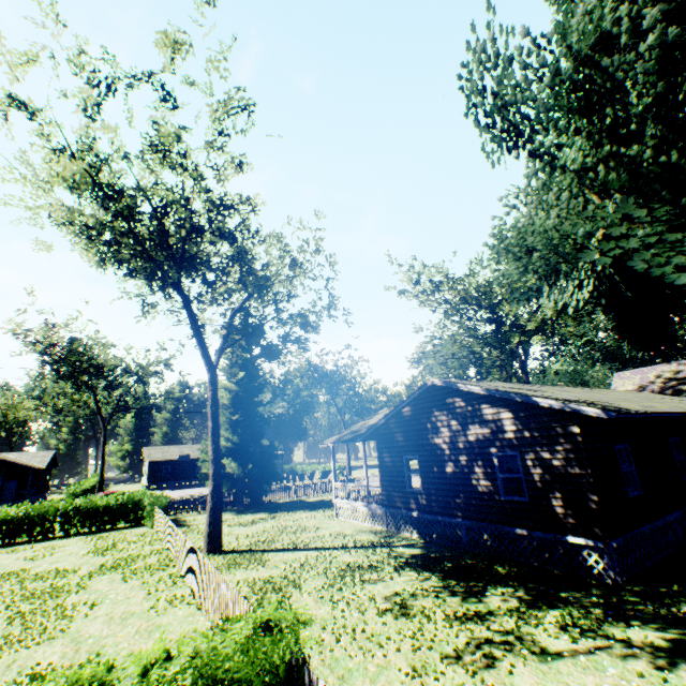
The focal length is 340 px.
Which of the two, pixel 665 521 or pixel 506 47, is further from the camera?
pixel 665 521

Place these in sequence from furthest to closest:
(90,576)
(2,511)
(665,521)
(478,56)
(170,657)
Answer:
1. (2,511)
2. (90,576)
3. (665,521)
4. (478,56)
5. (170,657)

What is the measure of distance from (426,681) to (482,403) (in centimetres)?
898

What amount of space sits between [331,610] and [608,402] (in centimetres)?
1139

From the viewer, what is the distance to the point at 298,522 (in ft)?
68.2

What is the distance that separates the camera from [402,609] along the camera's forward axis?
884 centimetres

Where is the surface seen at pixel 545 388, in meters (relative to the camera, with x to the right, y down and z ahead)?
(9.80, 2.21, 16.64)

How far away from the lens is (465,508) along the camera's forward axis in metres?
13.5

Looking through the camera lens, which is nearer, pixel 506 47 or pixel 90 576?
pixel 506 47

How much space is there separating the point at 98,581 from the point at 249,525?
29.4 ft

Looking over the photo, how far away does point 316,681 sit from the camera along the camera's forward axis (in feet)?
13.8

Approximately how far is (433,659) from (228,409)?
26.0 meters

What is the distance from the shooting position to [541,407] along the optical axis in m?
11.4

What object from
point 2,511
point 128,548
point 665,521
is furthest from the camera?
point 2,511

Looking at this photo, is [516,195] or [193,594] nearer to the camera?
[193,594]

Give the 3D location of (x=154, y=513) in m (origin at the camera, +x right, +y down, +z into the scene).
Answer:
(-12.19, 11.08, 22.23)

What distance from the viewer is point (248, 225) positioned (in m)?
19.2

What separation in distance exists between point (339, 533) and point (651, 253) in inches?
707

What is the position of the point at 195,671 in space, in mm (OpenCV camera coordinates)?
(-1683, 3751, 3916)

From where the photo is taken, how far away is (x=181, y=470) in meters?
55.3

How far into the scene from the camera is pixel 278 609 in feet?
17.4

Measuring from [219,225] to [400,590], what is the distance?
562 inches

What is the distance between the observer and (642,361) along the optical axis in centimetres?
7394
